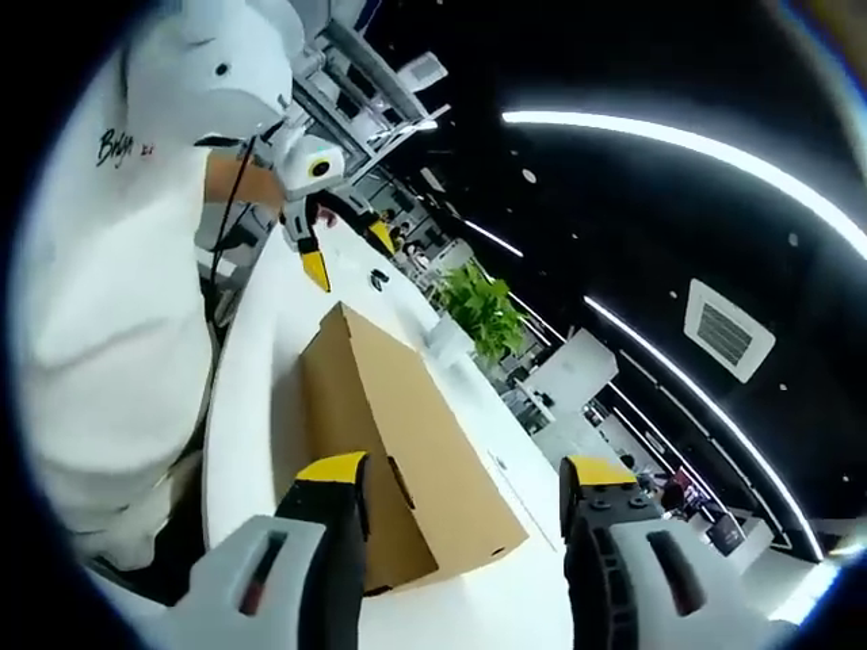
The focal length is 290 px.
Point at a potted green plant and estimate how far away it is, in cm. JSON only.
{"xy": [477, 304], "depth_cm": 87.6}
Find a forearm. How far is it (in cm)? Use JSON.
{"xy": [260, 188], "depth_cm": 30.4}
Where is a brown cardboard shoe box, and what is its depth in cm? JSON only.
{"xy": [443, 522], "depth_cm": 15.3}
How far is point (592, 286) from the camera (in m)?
4.016
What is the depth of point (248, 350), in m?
0.247
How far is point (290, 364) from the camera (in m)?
0.298
